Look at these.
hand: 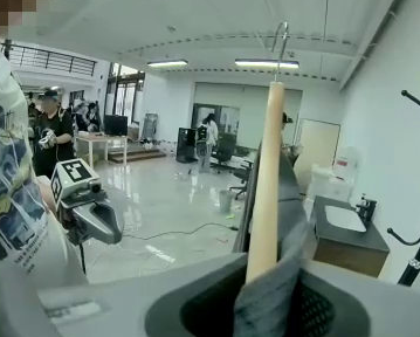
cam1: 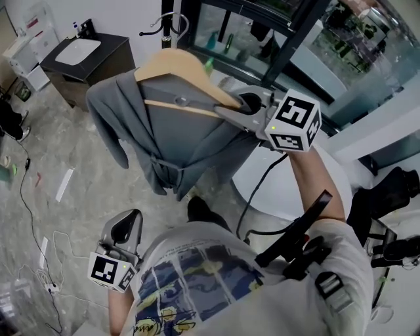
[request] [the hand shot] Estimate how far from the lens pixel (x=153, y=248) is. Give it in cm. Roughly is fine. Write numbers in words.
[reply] One hundred eighty-two centimetres.
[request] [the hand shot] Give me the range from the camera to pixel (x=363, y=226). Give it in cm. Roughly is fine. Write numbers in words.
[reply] Ninety-three centimetres.
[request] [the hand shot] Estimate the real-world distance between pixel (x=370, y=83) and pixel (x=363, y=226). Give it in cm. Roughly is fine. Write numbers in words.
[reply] One hundred ninety-five centimetres.
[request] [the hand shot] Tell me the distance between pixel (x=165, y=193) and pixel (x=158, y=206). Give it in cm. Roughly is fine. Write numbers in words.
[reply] Forty-eight centimetres.
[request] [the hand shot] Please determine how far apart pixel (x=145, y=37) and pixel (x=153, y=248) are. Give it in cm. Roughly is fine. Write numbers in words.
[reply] Three hundred eighty-five centimetres.
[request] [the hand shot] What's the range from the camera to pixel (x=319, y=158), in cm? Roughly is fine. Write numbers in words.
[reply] Three hundred forty-nine centimetres.
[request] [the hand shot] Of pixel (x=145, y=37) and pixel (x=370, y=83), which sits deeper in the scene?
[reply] Pixel (x=145, y=37).
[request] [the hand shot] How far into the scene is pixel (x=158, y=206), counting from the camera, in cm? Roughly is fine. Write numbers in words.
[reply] Two hundred seventy-two centimetres.
